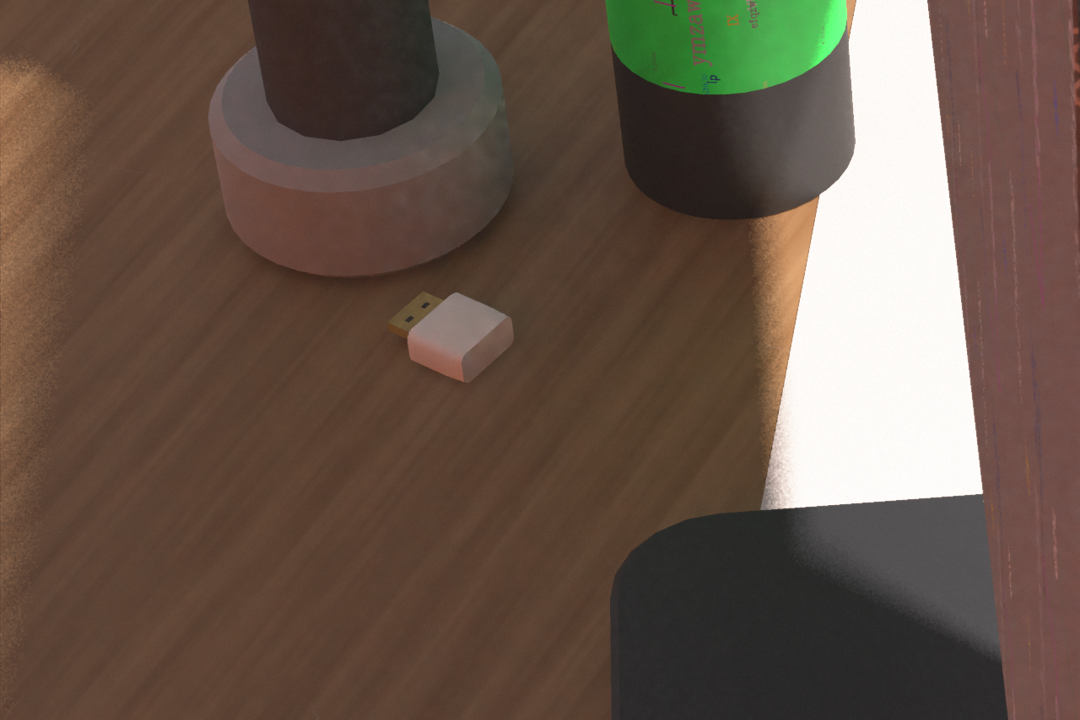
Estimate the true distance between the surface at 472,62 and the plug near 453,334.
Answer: The actual distance between the surface at 472,62 and the plug near 453,334 is close to 81 mm.
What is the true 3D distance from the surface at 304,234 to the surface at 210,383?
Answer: The 3D distance between the surface at 304,234 and the surface at 210,383 comes to 46 mm.
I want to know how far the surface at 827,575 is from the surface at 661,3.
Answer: The distance of the surface at 827,575 from the surface at 661,3 is about 160 mm.
